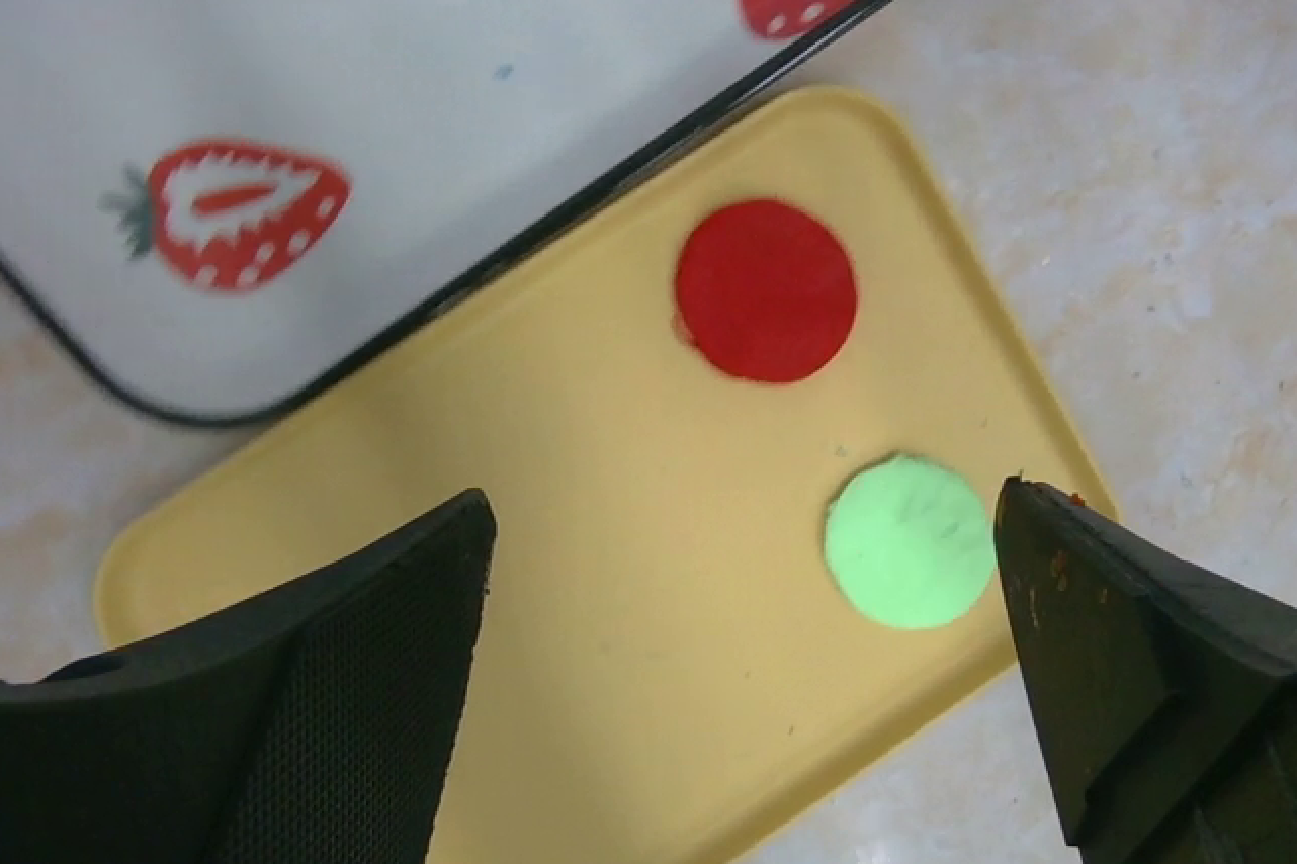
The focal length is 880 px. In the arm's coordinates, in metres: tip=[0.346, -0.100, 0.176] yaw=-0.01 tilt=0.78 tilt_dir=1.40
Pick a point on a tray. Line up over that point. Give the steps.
Tray: pixel (690, 686)
Going straight down, the gripper lands at: (689, 402)
Error right in the image ~ 0.001 m
Error up in the image ~ -0.105 m
Image right, in the arm's axes = (cos(yaw), sin(yaw)) = (cos(-0.01), sin(-0.01)) = (1.000, -0.010)
Image up, in the arm's axes = (-sin(yaw), cos(yaw)) = (0.010, 1.000)
Move = error right * image right + error up * image up = 0.001 * (1.000, -0.010) + (-0.105) * (0.010, 1.000) = (0.000, -0.105) m
Goal = tip + move = (0.346, -0.100) + (0.000, -0.105) = (0.346, -0.205) m
Length of the move = sqrt(0.000**2 + (-0.105)**2) = 0.105 m
Lined up to begin with (within 0.02 m)? 0.105 >= 0.02, so no
